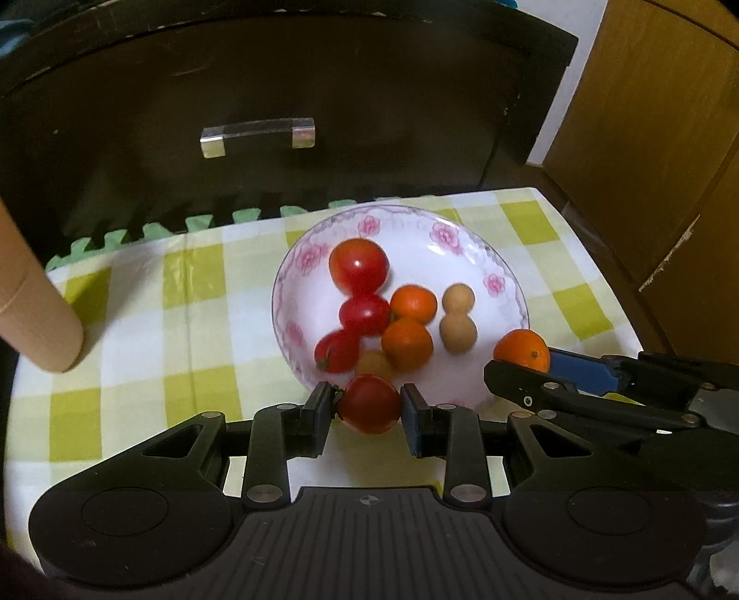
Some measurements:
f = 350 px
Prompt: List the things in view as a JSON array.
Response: ["robot gripper", "plate", "red round fruits or vegetables", "orange round fruits or vegetables", "small brown round items", "checked tablecloth", "dark panel with a handle", "brown wooden panel"]

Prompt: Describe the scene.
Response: A black gripper holds a round red item over a table with a checked cloth. Beyond it is a pink-flowered plate with red, orange and brown round items on it. A dark panel with a handle stands behind the table, and brown wooden panels are on the right.

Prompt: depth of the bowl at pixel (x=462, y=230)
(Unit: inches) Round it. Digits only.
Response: 11

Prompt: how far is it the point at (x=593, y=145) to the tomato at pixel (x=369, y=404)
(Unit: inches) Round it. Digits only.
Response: 34

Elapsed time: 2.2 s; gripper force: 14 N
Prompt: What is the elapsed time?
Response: 2.2 s

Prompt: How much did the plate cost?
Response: I can't tell the plate's price from the photo.

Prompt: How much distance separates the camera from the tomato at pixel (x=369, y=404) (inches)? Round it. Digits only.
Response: 6

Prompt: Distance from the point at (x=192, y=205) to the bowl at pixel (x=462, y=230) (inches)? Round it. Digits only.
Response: 10

